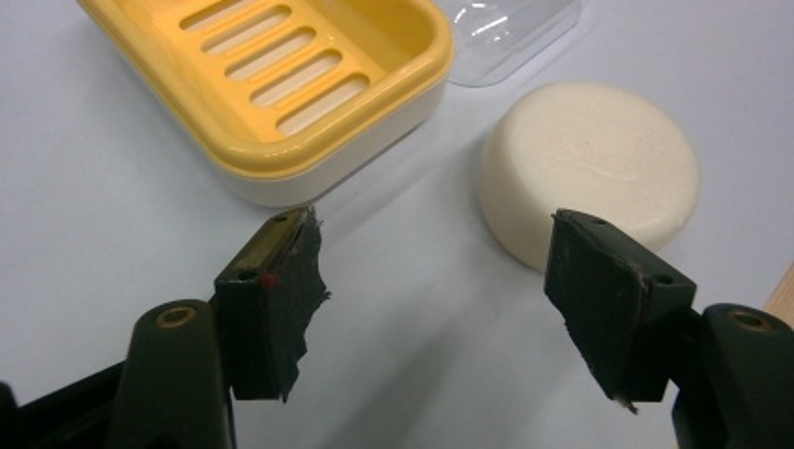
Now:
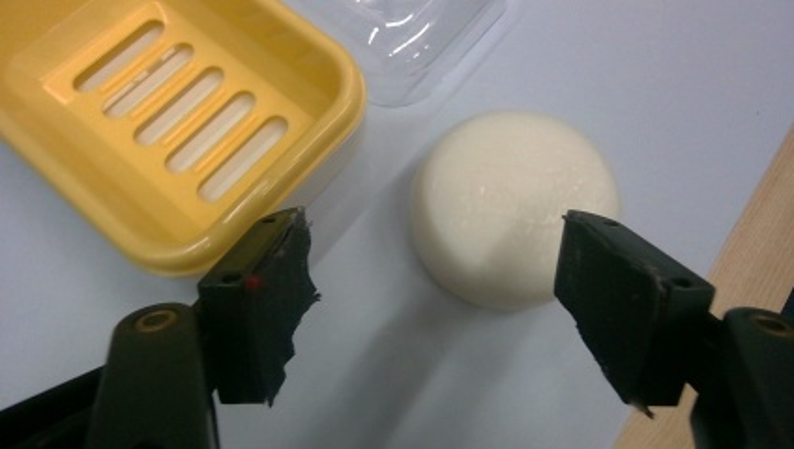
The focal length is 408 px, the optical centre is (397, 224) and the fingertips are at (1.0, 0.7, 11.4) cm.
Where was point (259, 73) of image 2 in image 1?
[348, 36]
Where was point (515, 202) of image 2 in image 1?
[595, 157]
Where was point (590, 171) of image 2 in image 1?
[671, 140]
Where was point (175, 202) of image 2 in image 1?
[251, 129]
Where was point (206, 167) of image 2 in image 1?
[286, 107]
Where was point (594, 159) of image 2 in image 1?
[674, 132]
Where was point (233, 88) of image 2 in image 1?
[322, 46]
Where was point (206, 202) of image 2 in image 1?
[282, 136]
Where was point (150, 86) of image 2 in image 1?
[247, 35]
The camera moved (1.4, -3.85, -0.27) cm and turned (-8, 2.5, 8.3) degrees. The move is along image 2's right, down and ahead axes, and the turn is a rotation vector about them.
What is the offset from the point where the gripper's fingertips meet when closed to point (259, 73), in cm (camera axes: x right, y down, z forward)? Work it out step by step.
Same point in image 1: (348, 36)
Lens distortion: small
With the camera's turn undone = (348, 36) rotated by (8, -2.5, -8.3) degrees = (292, -28)
Disparity in y = -28 − 73 = -101 px
Pixels from centre = -28 − 224 = -252 px
Depth = (focal length × move down − pixels from centre × move ahead) / disparity = (408 × (-3.85) − (-252) × (-0.27)) / (-101) = (-1570.8 − 68.04) / (-101) = -1638.84 / (-101) = 16.2 cm
Right of the camera = (x − centre x) × depth / focal length = (259 − 397) × 16.2 / 408 = -5.5 cm
Down from the camera = (y − centre y) × depth / focal length = (73 − 224) × 16.2 / 408 = -6.0 cm
From the fingertips = (right, down, depth) − fingertips = (-5.5, -6.0, 16.2) − (1.0, 0.7, 11.4) = (-6.5, -6.7, 4.8) cm
Would closing now pinch that exact spot? no
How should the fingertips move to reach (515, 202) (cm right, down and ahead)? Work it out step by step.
Same point in image 1: (595, 157)
Lens distortion: small
With the camera's turn undone = (595, 157) rotated by (8, -2.5, -8.3) degrees = (565, 71)
Disparity in y = 71 − 202 = -131 px
Pixels from centre = 71 − 224 = -153 px
Depth = (focal length × move down − pixels from centre × move ahead) / disparity = (408 × (-3.85) − (-153) × (-0.27)) / (-131) = (-1570.8 − 41.31) / (-131) = -1612.11 / (-131) = 12.3 cm
Right of the camera = (x − centre x) × depth / focal length = (515 − 397) × 12.3 / 408 = 3.6 cm
Down from the camera = (y − centre y) × depth / focal length = (202 − 224) × 12.3 / 408 = -0.7 cm
From the fingertips = (right, down, depth) − fingertips = (3.6, -0.7, 12.3) − (1.0, 0.7, 11.4) = (2.6, -1.4, 0.9) cm
Would closing now pinch that exact spot? maybe
